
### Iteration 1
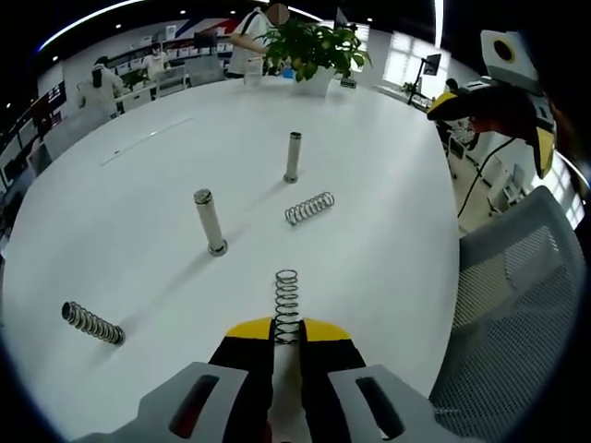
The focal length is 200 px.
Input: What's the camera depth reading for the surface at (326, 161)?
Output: about 262 millimetres
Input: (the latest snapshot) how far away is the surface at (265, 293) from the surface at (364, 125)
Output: about 460 millimetres

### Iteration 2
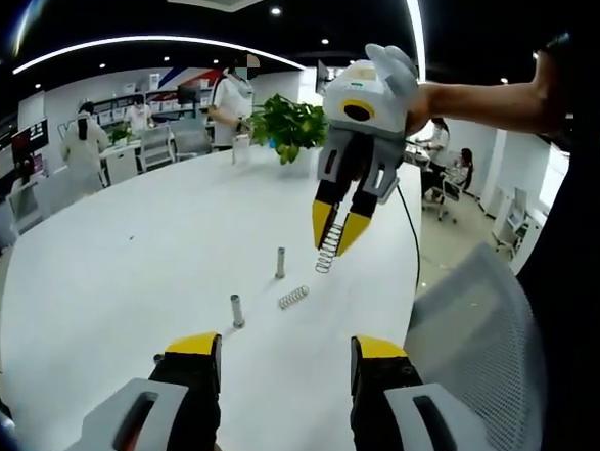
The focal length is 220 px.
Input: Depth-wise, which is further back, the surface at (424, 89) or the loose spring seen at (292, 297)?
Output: the loose spring seen at (292, 297)
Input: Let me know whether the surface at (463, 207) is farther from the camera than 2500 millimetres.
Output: yes

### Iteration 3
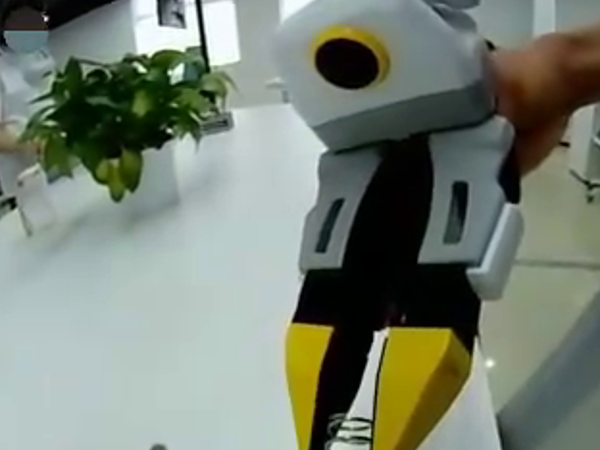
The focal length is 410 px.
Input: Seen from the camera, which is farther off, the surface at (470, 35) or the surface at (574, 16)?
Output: the surface at (574, 16)
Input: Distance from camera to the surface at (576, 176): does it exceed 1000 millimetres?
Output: yes
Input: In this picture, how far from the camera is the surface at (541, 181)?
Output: about 2969 millimetres
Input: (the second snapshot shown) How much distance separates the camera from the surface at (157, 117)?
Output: about 4168 millimetres
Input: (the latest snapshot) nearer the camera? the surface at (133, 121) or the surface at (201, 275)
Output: the surface at (201, 275)
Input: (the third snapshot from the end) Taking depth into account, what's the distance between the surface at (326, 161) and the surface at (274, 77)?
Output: about 1145 millimetres
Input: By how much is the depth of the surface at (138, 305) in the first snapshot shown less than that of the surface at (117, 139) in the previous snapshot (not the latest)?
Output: 2144 millimetres
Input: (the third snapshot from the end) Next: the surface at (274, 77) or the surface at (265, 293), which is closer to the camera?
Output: the surface at (265, 293)
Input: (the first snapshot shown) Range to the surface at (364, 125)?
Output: about 413 millimetres
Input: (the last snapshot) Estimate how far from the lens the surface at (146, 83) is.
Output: about 615 millimetres
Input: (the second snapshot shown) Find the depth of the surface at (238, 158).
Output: about 965 millimetres
